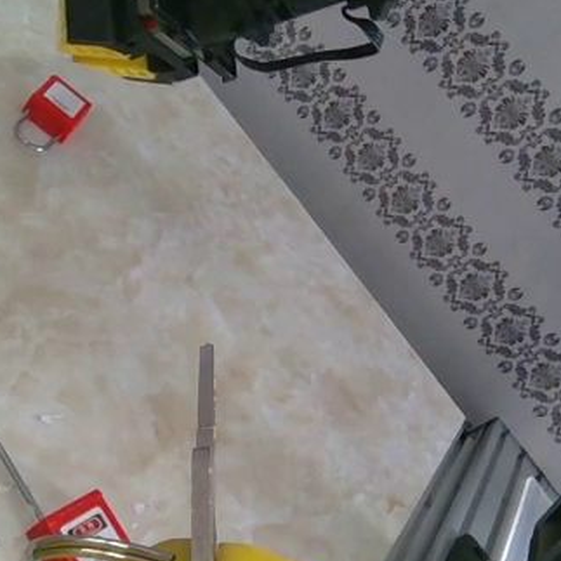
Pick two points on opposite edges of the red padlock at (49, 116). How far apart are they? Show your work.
Actual span ~ 3.9 cm
Edge pixels: (27, 99), (69, 133)
Span in pixels = sqrt((69 - 27)**2 + (133 - 99)**2) = 54 px
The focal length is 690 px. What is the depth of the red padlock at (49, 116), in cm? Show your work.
Distance = focal length * actual span / span in pixels = 690 * 3.9 / 54 = 49.8 cm
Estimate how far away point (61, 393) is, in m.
0.40
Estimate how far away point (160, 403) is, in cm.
44.6
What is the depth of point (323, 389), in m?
0.57
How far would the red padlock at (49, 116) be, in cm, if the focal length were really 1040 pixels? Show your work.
Distance = focal length * actual span / span in pixels = 1040 * 3.9 / 54 = 75.1 cm
